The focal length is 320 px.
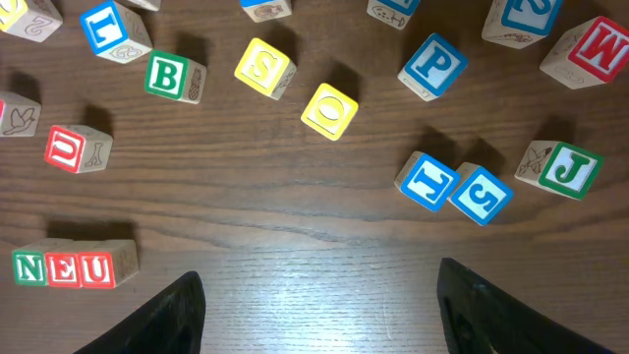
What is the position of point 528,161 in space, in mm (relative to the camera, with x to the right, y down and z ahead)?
(152, -10, 222)

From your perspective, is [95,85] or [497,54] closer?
[497,54]

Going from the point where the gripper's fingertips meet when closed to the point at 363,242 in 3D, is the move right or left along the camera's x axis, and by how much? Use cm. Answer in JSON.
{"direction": "right", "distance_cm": 4.1}

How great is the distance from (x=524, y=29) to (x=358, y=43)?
0.344ft

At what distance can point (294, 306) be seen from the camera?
0.27m

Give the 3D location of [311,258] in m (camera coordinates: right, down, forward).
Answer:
(0.000, 0.068, 0.261)

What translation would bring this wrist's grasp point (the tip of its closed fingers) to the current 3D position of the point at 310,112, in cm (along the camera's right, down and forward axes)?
(-0.1, -7.7, 12.1)

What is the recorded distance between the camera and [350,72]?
0.24 meters

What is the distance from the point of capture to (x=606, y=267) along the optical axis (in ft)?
0.77

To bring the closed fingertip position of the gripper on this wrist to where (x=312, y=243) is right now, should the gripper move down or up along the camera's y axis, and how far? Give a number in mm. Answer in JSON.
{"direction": "down", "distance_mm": 20}

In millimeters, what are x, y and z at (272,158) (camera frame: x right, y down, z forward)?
(-31, -13, 254)

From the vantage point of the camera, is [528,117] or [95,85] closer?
[528,117]

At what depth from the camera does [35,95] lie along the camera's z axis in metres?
0.27

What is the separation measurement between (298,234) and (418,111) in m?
0.13

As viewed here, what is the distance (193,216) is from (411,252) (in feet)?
0.59

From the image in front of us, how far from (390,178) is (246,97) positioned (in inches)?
5.07

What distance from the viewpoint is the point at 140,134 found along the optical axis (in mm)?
266

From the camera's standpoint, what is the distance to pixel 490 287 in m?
0.07

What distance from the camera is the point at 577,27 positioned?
204 millimetres

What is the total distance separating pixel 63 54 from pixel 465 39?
321 millimetres

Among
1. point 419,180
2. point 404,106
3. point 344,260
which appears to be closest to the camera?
point 419,180

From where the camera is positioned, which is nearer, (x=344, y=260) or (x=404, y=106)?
(x=404, y=106)

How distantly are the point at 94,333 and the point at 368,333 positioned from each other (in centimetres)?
25.4

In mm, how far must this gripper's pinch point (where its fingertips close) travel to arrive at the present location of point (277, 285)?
184

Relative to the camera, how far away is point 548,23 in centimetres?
19.1

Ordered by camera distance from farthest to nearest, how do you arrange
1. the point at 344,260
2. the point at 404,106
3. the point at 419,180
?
the point at 344,260 → the point at 404,106 → the point at 419,180

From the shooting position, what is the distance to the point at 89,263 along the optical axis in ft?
0.83
